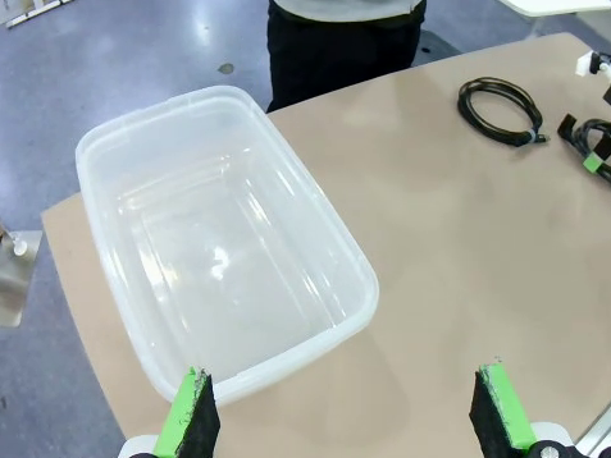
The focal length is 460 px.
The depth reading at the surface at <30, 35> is 91.6 inches.
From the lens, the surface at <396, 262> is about 21.4 inches away.
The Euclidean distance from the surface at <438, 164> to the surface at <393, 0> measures 14.4 inches.
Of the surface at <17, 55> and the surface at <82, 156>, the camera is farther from the surface at <17, 55>.
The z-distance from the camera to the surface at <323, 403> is 17.5 inches.
